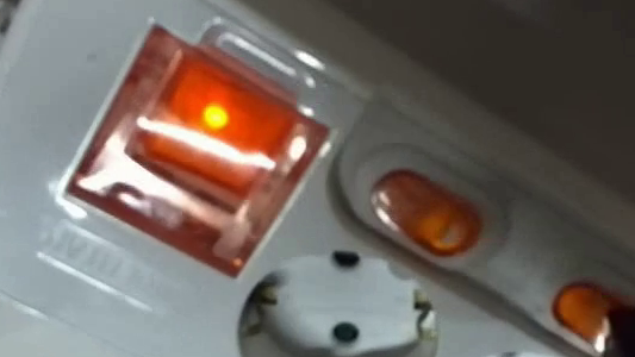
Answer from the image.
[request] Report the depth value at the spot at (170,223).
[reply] 6.5 inches
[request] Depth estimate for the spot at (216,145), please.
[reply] 6.2 inches
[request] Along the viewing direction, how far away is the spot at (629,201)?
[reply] 7.6 inches
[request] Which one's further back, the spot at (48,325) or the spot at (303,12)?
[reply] the spot at (48,325)
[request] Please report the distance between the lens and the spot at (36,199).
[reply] 6.5 inches
